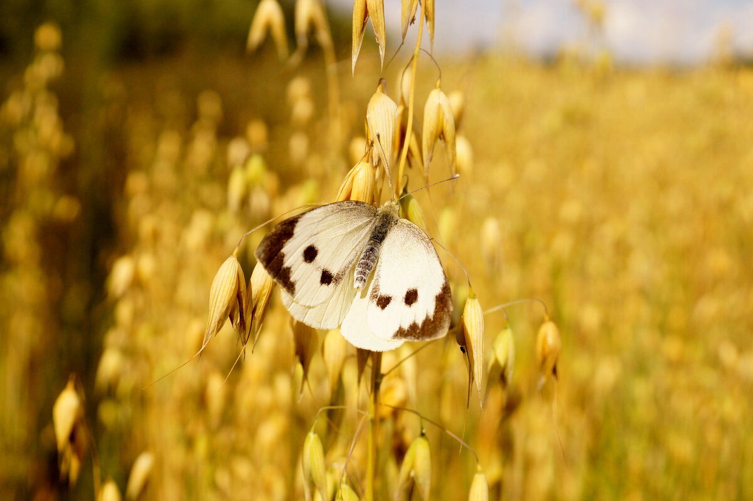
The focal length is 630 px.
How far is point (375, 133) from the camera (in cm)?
16.2
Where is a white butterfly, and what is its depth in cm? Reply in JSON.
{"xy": [347, 279], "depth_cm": 17.5}
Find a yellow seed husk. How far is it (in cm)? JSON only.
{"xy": [474, 336], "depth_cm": 16.8}
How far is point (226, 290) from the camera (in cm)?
17.2
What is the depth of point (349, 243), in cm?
17.8
